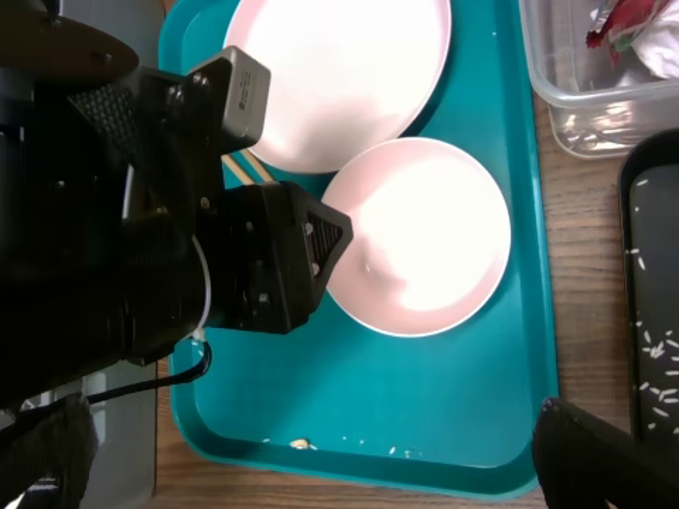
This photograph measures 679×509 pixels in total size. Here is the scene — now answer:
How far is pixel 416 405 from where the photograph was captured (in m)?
0.320

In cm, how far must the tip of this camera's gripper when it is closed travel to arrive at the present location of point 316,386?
26.6

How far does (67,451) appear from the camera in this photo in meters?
0.083

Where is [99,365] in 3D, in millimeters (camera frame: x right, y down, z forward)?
(-83, 38, 154)

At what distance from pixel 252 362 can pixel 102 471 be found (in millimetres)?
151

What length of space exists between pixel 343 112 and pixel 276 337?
0.183m

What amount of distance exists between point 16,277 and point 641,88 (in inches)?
9.21

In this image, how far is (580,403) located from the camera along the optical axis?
28.2 centimetres

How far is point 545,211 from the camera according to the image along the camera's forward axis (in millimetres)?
294

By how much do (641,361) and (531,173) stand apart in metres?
0.124

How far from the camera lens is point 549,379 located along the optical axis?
0.283 metres

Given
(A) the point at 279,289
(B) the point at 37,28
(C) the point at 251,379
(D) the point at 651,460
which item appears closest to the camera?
(D) the point at 651,460

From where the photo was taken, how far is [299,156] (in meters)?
0.357

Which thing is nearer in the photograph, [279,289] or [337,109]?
[279,289]

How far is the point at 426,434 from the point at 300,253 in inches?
7.35

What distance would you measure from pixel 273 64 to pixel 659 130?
0.891 ft

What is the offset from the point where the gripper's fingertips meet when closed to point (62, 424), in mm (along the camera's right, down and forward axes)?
(-45, -3, -13)

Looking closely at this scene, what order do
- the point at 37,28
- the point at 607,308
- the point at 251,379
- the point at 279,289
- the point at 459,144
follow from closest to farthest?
the point at 37,28, the point at 279,289, the point at 607,308, the point at 459,144, the point at 251,379

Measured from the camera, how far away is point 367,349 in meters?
0.336

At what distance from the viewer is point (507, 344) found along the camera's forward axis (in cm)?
29.9

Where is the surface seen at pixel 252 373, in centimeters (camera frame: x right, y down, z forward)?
(-7.2, 9.9, 37.6)

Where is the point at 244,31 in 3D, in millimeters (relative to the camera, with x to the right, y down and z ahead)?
(-79, -184, 373)

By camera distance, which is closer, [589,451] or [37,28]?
[589,451]

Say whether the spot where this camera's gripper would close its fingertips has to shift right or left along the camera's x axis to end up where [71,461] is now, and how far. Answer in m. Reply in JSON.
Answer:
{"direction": "left", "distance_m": 0.045}

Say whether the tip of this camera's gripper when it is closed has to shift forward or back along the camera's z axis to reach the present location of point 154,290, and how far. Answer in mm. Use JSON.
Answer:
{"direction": "forward", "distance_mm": 71}

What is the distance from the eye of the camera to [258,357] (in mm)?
374

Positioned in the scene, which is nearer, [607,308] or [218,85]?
[218,85]
